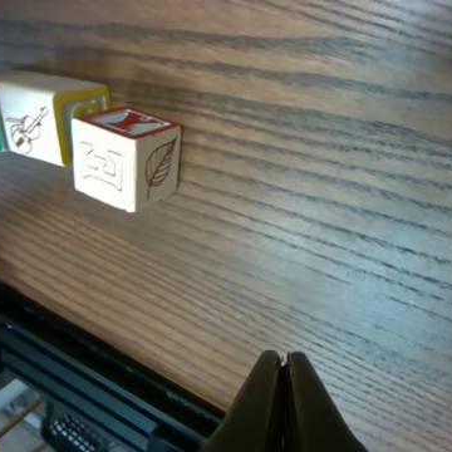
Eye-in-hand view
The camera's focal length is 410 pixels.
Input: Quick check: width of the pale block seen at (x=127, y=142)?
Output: around 40 mm
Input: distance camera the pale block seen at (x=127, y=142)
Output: around 145 mm
